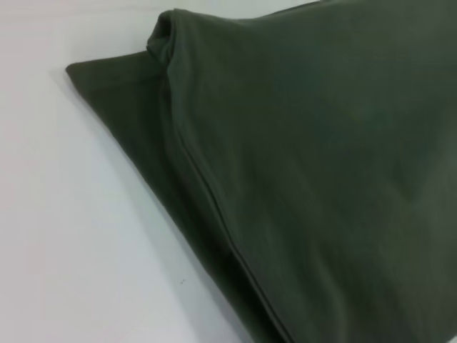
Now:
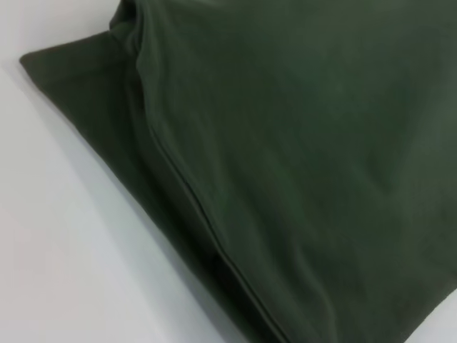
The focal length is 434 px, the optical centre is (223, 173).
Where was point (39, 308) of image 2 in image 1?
out of view
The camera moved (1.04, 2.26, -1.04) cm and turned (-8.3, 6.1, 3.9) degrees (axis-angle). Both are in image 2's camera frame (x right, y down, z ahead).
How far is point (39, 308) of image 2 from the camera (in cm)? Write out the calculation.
Match in image 1: out of view, so can't triangulate
Estimated depth ≈ 18.2 cm
